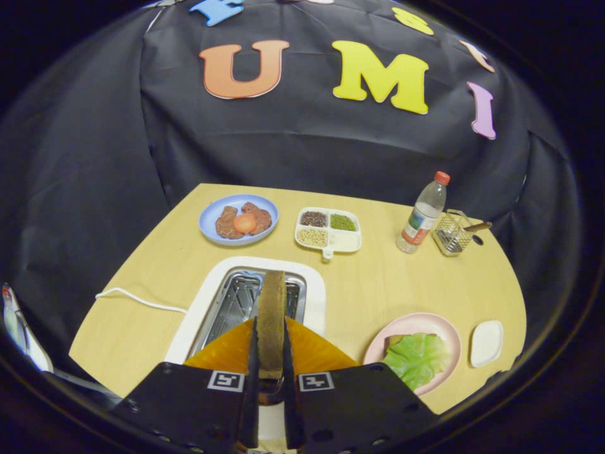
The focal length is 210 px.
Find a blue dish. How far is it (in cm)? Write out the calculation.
Pixel: (212, 211)
Edges: (199, 225), (278, 215)
Span in the image = sqrt((278 - 199)^2 + (225 - 215)^2) = 80 px
Actual span ≈ 20.1 cm
Distance = focal length * actual span / span in the image = 210 * 20.1 / 80 = 52.8 cm
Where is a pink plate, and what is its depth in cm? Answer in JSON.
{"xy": [421, 322], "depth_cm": 26.1}
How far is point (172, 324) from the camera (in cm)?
29.1
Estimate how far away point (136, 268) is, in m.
0.384
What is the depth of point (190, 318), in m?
0.146
